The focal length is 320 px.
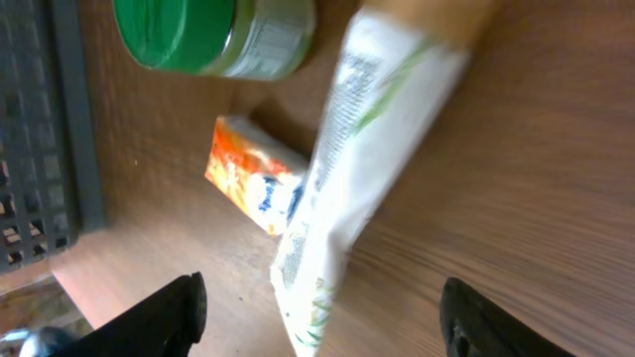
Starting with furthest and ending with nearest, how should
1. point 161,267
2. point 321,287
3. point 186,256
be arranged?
point 161,267 → point 186,256 → point 321,287

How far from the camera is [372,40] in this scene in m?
0.122

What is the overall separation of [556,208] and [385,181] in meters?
0.071

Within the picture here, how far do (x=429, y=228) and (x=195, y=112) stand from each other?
0.694 ft

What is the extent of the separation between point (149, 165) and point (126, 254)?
0.516 ft

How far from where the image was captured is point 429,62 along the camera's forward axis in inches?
4.67

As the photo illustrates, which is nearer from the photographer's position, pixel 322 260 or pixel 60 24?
pixel 322 260

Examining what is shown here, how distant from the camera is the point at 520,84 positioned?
13.4cm

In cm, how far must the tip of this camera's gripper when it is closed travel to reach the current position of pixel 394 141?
7.1

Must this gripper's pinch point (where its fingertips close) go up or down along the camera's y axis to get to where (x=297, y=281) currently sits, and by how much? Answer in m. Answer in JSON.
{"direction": "down", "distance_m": 0.021}

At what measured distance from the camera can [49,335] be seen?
4.496 feet

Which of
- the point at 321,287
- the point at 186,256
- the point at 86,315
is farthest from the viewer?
the point at 86,315

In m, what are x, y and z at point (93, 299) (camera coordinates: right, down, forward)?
(-0.378, 0.210, 0.545)

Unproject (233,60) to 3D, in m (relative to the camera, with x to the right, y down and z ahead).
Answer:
(-0.039, -0.056, 0.154)

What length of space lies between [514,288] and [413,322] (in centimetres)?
6.0

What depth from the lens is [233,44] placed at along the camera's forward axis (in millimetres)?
146

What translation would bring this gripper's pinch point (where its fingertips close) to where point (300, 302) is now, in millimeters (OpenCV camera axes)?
(-8, 33, 78)

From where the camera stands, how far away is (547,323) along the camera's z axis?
0.143 metres

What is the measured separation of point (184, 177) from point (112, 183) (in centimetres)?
17.2

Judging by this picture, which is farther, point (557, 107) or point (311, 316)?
point (311, 316)

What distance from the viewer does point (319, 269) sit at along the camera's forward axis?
161mm

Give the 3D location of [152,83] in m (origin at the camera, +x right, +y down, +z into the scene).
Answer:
(-0.158, -0.091, 0.311)

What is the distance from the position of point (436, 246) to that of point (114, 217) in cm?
41.8

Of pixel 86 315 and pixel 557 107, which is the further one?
pixel 86 315

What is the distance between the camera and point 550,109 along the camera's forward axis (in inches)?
5.09

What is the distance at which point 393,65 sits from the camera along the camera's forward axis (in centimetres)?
12.0

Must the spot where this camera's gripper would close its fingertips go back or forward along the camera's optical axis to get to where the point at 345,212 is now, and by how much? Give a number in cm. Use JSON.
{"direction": "forward", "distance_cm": 5.3}
